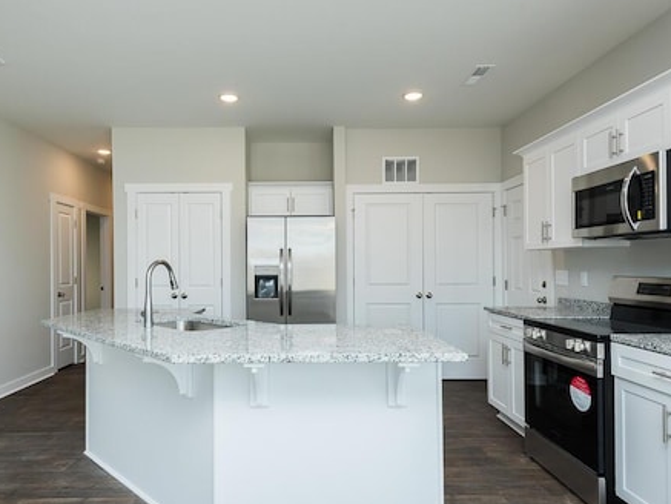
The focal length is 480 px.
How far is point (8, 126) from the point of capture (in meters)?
4.50

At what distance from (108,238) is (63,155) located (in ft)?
5.13

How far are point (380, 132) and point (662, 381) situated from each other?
12.0 ft

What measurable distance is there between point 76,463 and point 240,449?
1563 millimetres

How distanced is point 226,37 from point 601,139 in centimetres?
234

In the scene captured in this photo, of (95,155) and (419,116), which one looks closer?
(419,116)

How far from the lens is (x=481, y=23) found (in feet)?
10.0

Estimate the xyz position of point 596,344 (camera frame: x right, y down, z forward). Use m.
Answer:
(1.26, 0.46, 2.49)

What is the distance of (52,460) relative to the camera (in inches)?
113

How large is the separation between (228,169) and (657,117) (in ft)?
11.5

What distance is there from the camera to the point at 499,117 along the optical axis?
16.2 ft

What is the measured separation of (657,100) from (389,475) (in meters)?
2.23

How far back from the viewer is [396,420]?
6.75 feet

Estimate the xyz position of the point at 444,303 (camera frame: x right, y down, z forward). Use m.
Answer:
(1.11, 0.54, 5.13)

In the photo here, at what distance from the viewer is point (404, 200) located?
5193 millimetres

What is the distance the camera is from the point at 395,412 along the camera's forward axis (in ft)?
6.76

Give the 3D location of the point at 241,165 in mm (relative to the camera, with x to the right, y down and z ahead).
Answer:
(-964, -877, 4880)

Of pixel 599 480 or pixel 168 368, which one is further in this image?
pixel 599 480

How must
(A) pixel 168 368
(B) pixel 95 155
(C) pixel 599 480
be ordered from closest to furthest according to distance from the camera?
1. (A) pixel 168 368
2. (C) pixel 599 480
3. (B) pixel 95 155

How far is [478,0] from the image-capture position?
2795mm

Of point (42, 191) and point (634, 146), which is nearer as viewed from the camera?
point (634, 146)

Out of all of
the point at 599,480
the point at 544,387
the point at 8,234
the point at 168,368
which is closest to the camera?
the point at 168,368

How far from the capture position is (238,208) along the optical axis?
4856 millimetres
